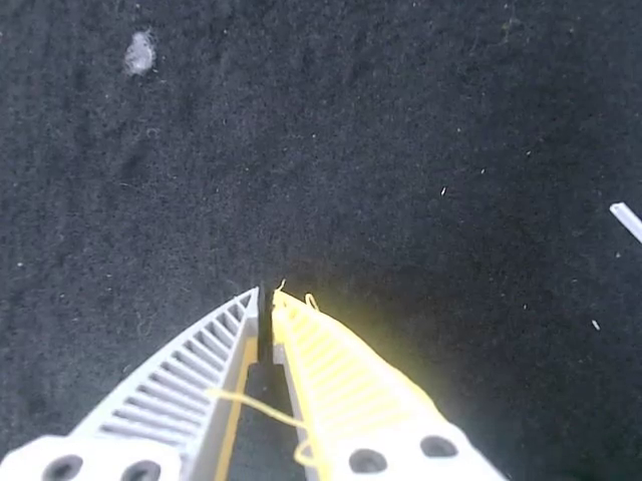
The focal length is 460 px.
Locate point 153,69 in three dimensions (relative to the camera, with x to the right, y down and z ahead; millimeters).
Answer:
(-50, -54, 149)

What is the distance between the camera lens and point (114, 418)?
0.269 feet

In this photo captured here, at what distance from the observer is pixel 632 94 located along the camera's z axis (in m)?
0.141

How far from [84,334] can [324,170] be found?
0.297 ft

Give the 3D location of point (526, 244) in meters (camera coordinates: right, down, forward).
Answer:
(0.066, 0.003, 0.139)

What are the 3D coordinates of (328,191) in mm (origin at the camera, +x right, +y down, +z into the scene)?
(7, -13, 143)

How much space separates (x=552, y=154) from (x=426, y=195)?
40 millimetres

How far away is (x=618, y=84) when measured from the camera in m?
0.141

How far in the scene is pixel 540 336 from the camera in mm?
137

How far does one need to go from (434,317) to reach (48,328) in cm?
12.0

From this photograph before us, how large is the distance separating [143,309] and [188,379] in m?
0.056

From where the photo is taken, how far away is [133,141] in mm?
147

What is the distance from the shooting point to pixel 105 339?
142 millimetres

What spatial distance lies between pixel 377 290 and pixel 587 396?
69mm

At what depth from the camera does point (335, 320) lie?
0.139m

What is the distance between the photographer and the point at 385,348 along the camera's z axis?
0.455 feet

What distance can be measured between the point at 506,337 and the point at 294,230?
0.234 feet

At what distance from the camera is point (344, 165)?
14.3 centimetres
